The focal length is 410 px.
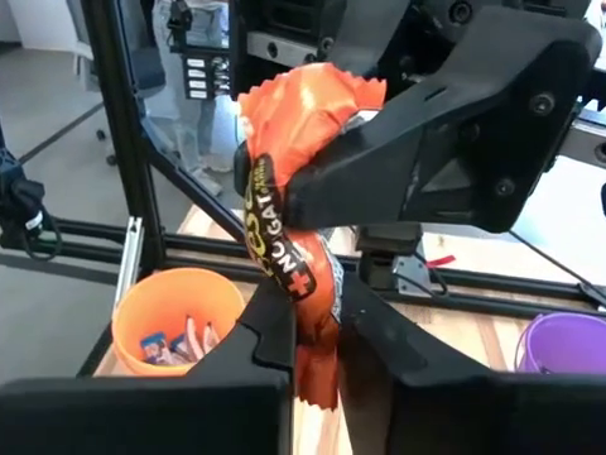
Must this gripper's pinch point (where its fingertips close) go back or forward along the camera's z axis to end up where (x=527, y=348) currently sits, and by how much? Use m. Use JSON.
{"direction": "forward", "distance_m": 0.341}

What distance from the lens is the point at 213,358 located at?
2.51 inches

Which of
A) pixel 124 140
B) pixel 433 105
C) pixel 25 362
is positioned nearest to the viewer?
pixel 433 105

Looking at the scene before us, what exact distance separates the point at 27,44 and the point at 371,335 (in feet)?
17.421

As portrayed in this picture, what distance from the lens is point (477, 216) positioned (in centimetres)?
12.2

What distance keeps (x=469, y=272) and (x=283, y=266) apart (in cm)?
66.1

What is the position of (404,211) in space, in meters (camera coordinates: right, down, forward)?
(0.025, -0.004, 0.101)

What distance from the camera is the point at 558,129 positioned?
10.5 cm

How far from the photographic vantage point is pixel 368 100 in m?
0.099

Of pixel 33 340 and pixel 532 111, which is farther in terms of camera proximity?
pixel 33 340

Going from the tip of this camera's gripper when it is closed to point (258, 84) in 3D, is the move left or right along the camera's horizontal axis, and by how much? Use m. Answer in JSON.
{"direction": "left", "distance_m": 0.026}

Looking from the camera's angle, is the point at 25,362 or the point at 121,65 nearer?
the point at 121,65

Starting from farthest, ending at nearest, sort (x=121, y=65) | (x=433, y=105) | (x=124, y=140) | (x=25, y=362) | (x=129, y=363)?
(x=25, y=362), (x=124, y=140), (x=121, y=65), (x=129, y=363), (x=433, y=105)

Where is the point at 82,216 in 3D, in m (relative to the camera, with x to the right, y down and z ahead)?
(-1.133, -0.055, 2.059)

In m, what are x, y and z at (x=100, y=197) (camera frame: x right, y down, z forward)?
(-1.112, -0.163, 2.201)

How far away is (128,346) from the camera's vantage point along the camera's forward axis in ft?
1.532

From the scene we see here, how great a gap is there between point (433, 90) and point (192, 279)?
1.519ft

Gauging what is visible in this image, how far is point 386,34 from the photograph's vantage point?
0.393ft

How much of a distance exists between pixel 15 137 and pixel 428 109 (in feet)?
11.018

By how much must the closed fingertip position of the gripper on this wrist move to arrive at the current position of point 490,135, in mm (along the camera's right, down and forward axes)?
(44, -42, 1)

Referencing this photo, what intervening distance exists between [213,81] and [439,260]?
136.3 centimetres

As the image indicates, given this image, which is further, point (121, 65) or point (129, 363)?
point (121, 65)

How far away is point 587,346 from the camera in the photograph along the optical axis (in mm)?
505

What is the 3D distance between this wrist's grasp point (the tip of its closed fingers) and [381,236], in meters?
0.472

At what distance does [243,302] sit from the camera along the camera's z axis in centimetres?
47.9

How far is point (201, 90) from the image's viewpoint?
5.768ft

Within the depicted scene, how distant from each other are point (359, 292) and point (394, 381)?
33 millimetres
